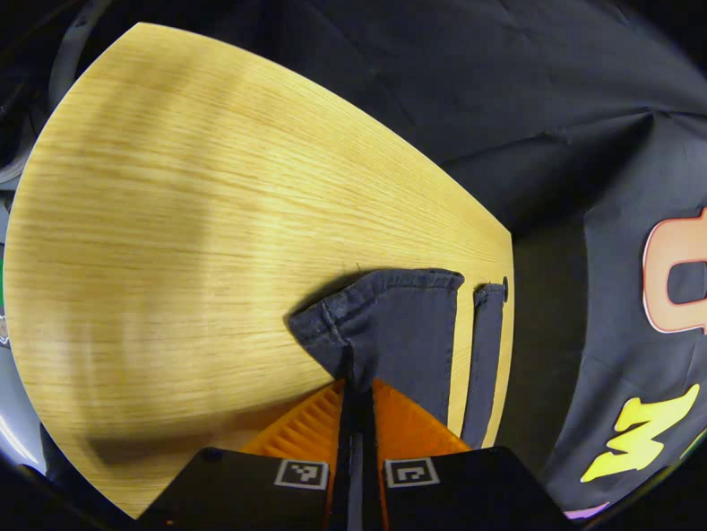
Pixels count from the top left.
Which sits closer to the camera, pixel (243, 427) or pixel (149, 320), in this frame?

pixel (149, 320)

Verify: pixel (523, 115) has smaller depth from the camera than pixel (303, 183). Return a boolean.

false

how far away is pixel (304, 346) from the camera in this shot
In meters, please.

0.127 metres

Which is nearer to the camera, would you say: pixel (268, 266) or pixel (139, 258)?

pixel (139, 258)

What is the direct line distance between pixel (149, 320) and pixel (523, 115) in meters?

0.726 metres

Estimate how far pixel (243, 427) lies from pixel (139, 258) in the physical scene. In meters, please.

0.086 metres

